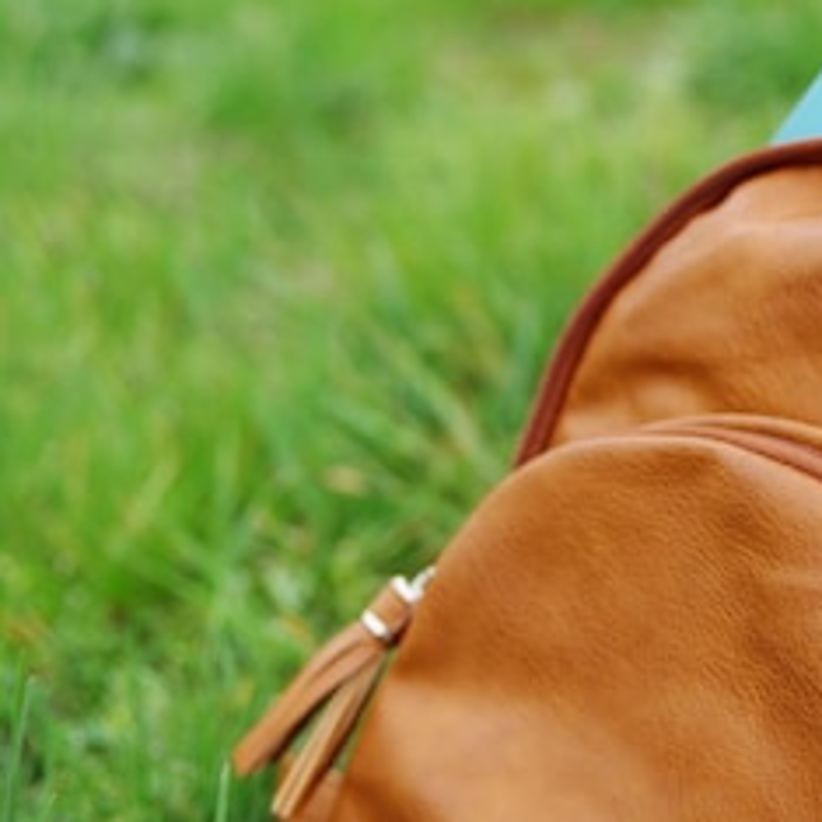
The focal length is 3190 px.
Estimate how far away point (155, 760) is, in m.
1.15
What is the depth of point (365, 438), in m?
1.38
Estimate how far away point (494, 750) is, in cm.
98.3
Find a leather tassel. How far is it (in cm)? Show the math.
Location: (327, 711)
Endpoints: (271, 809), (424, 571)
Size in pixels = √((424 - 271)² + (809 - 571)²) = 283 px
Actual size ≈ 9.3 cm
Depth = focal length · actual size / size in pixels = 3190 · 9.3 / 283 = 104.8 cm
